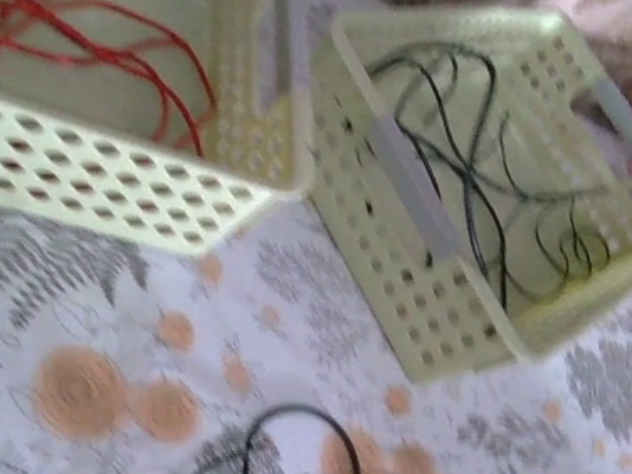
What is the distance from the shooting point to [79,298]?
0.942 ft

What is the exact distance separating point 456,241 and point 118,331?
168 millimetres

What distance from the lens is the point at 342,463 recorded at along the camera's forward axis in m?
0.331

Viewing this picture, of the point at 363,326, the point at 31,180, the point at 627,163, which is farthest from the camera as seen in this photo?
the point at 627,163

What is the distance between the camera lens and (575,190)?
0.558 meters

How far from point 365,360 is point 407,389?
0.107 feet

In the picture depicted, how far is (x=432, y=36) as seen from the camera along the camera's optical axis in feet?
1.492

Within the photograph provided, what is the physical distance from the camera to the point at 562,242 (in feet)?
1.794

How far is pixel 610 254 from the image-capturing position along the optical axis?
1.825 feet

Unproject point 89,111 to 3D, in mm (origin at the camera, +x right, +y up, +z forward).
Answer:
(-117, 65, 333)

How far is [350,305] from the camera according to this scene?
38.6 cm

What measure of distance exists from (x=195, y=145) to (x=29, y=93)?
0.087m

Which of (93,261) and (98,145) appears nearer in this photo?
(98,145)

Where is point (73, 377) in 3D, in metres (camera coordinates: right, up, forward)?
(-0.104, -0.060, 0.269)

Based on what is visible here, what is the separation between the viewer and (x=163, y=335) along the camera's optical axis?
0.997ft

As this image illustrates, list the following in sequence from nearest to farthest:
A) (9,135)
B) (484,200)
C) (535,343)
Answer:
(9,135) → (535,343) → (484,200)

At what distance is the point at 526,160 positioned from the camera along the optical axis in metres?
0.580

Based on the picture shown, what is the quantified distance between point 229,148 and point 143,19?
4.19 inches

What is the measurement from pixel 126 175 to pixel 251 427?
134 mm

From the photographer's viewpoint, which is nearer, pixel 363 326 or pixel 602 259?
pixel 363 326

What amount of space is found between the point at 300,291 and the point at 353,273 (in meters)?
0.042

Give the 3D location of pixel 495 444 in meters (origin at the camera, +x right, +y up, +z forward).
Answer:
(0.108, -0.127, 0.404)

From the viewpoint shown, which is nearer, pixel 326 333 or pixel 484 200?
pixel 326 333
